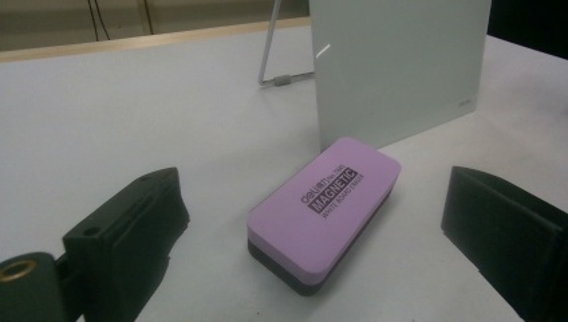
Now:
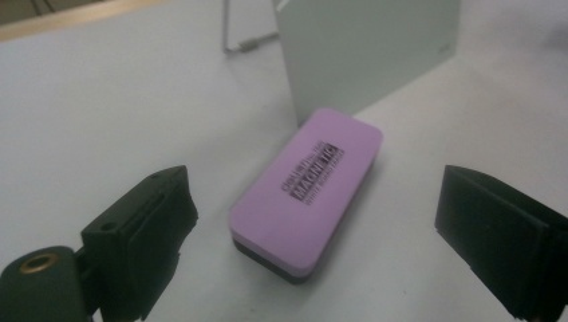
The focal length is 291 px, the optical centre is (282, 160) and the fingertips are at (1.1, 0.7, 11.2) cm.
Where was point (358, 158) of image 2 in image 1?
[376, 184]
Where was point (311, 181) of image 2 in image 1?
[330, 197]
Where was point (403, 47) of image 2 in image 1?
[426, 95]
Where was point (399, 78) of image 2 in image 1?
[421, 123]
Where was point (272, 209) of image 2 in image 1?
[290, 217]
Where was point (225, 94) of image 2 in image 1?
[256, 118]
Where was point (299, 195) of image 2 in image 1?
[317, 208]
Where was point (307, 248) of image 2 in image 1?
[320, 256]
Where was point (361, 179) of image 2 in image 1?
[377, 203]
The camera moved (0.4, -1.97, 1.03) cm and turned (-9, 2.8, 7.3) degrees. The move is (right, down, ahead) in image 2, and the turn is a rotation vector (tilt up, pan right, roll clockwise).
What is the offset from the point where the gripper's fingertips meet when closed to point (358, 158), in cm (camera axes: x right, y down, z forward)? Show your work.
In image 1: (376, 184)
Lens distortion: small
Without the rotation = (376, 184) rotated by (9, -2.8, -7.3) degrees = (360, 127)
Disparity in y = 127 - 158 = -31 px
Pixels from centre = 127 - 160 = -33 px
Depth = (focal length × move down - pixels from centre × move ahead) / disparity = (291 × (-1.97) - (-33) × 1.03) / (-31) = (-573.27 - (-33.99)) / (-31) = -539.28 / (-31) = 17.4 cm
Right of the camera = (x - centre x) × depth / focal length = (358 - 282) × 17.4 / 291 = 4.5 cm
Down from the camera = (y - centre y) × depth / focal length = (158 - 160) × 17.4 / 291 = -0.1 cm
From the fingertips = (right, down, depth) - fingertips = (4.5, -0.1, 17.4) - (1.1, 0.7, 11.2) = (3.4, -0.8, 6.2) cm
Is that point where the fingertips would close? no
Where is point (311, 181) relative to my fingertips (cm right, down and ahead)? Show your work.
In image 1: (330, 197)
Lens distortion: small
Without the rotation = (330, 197) rotated by (9, -2.8, -7.3) degrees = (317, 146)
Disparity in y = 146 - 181 = -35 px
Pixels from centre = 146 - 160 = -14 px
Depth = (focal length × move down - pixels from centre × move ahead) / disparity = (291 × (-1.97) - (-14) × 1.03) / (-35) = (-573.27 - (-14.42)) / (-35) = -558.85 / (-35) = 16.0 cm
Right of the camera = (x - centre x) × depth / focal length = (311 - 282) × 16.0 / 291 = 1.6 cm
Down from the camera = (y - centre y) × depth / focal length = (181 - 160) × 16.0 / 291 = 1.2 cm
From the fingertips = (right, down, depth) - fingertips = (1.6, 1.2, 16.0) - (1.1, 0.7, 11.2) = (0.5, 0.5, 4.8) cm
Is that point where the fingertips would close? no
